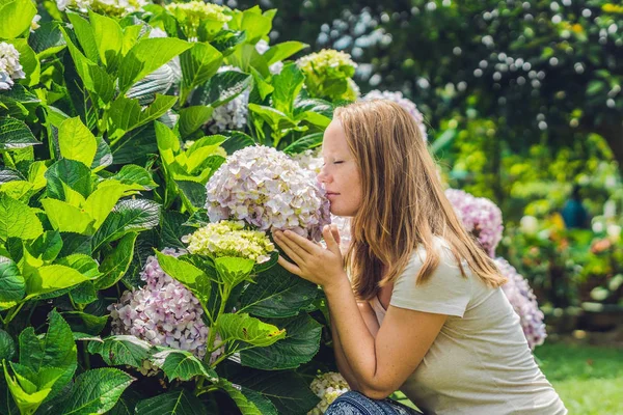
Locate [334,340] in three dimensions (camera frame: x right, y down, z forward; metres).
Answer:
(0.06, 0.36, 2.09)

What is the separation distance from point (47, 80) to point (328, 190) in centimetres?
94

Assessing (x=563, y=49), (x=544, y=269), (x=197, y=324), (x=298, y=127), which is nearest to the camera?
(x=197, y=324)

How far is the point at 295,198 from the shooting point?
1771 millimetres

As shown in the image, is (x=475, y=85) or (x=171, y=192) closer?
(x=171, y=192)

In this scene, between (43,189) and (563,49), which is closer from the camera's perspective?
(43,189)

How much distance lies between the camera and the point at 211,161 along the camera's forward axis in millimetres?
2055

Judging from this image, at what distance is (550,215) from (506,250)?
147 inches

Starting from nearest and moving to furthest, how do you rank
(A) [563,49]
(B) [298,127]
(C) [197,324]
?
(C) [197,324] → (B) [298,127] → (A) [563,49]

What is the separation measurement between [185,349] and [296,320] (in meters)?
0.29

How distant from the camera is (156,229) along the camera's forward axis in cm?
203

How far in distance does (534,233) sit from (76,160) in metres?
6.99

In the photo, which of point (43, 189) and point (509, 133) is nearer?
point (43, 189)

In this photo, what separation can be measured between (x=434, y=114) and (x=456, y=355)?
4.26m

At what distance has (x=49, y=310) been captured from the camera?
1.88m

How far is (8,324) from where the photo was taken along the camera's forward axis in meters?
1.72

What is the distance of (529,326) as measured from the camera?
3.06 meters

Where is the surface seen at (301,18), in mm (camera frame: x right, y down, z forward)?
(-71, -1362, 5578)

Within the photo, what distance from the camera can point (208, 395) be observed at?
1991mm

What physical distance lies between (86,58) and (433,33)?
4173mm

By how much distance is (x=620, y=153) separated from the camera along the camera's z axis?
683cm

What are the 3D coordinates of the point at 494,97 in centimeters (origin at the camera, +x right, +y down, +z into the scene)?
(143, -86, 604)

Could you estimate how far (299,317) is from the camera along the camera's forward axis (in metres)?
1.92
